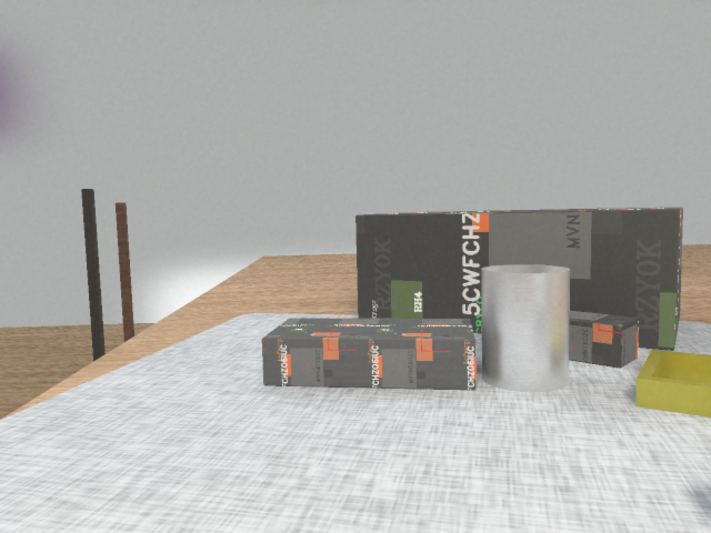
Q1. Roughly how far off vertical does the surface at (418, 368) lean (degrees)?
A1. 0

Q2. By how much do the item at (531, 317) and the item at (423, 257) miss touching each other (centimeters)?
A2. 8.0

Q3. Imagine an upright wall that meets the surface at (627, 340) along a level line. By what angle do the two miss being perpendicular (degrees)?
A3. 90

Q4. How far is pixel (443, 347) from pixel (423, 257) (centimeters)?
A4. 16.3

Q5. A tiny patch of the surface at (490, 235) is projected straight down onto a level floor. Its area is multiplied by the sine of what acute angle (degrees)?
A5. 0

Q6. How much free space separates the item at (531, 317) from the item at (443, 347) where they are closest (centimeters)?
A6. 0.5

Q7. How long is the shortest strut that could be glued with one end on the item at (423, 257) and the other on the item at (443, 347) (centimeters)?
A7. 8.2

